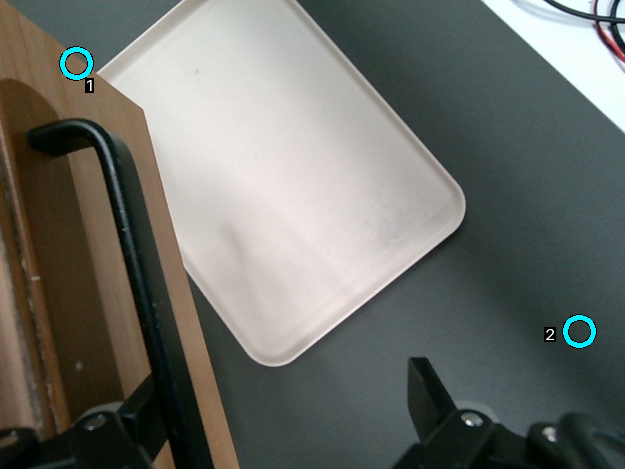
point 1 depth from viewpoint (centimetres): 18.6
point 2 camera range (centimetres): 36.8
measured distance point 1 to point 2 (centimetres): 45.9
